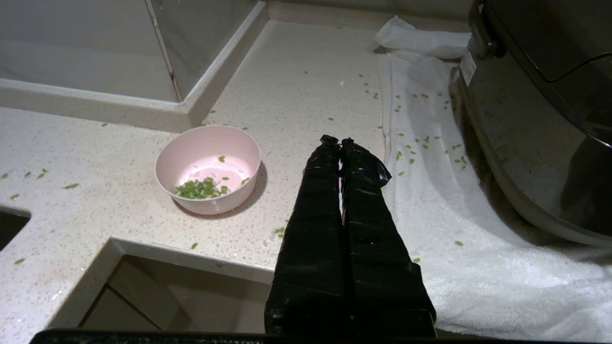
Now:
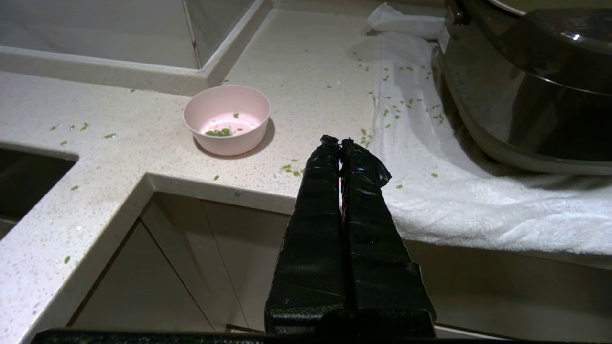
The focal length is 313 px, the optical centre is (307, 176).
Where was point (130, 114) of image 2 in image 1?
[98, 157]
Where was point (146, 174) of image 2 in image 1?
[110, 239]
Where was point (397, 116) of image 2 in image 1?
[411, 160]
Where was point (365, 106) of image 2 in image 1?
[374, 145]
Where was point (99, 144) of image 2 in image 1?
[57, 198]
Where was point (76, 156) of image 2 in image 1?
[28, 214]
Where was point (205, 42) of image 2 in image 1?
[186, 70]
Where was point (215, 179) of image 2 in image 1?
[193, 248]
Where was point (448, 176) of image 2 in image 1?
[476, 244]
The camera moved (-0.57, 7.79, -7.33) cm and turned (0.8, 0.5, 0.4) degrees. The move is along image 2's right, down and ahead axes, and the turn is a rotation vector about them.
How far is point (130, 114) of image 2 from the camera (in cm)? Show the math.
In image 1: (98, 157)
Lens distortion: small
Without the rotation = (98, 157) rotated by (-0.8, -0.5, -0.4) degrees = (94, 163)
Parallax in y = 163 − 114 = 49 px
Pixels from centre = 163 − 176 = -13 px
Depth = (focal length × move down − pixels from centre × move ahead) ÷ parallax = (313 × 7.79 − (-13) × (-7.33)) ÷ 49 = (2438.27 − 95.29) ÷ 49 = 2342.98 ÷ 49 = 47.8 cm
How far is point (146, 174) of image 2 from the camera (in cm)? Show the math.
In image 1: (110, 239)
Lens distortion: small
Without the rotation = (110, 239) rotated by (-0.8, -0.5, -0.4) degrees = (106, 245)
Parallax in y = 245 − 174 = 71 px
Pixels from centre = 245 − 176 = 69 px
Depth = (focal length × move down − pixels from centre × move ahead) ÷ parallax = (313 × 7.79 − 69 × (-7.33)) ÷ 71 = (2438.27 − (-505.77)) ÷ 71 = 2944.04 ÷ 71 = 41.5 cm
